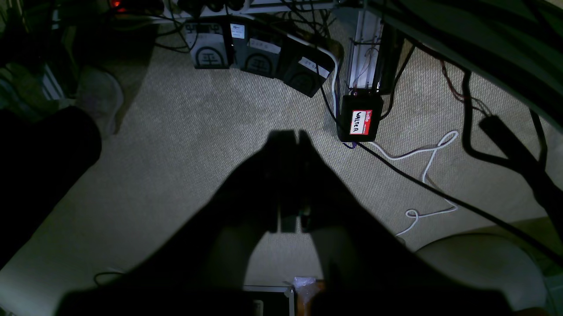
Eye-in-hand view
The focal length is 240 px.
The black box is at a depth of 0.570 metres.
The real width of the black box is roughly 0.098 metres.
